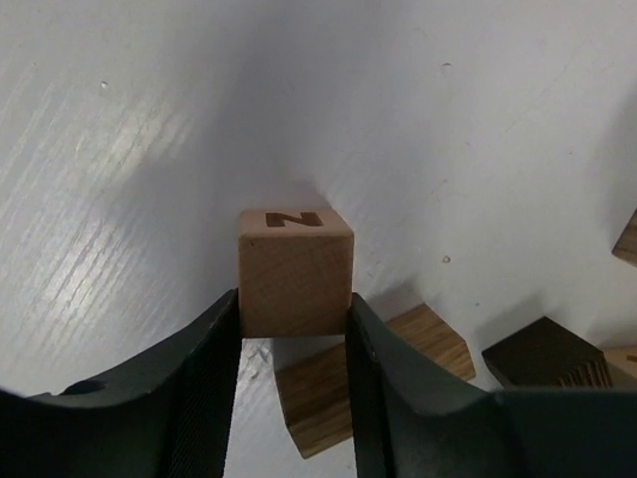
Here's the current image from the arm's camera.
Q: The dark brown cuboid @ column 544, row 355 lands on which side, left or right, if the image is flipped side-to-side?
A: left
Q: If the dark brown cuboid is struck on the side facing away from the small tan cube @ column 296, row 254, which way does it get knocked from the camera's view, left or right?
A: left
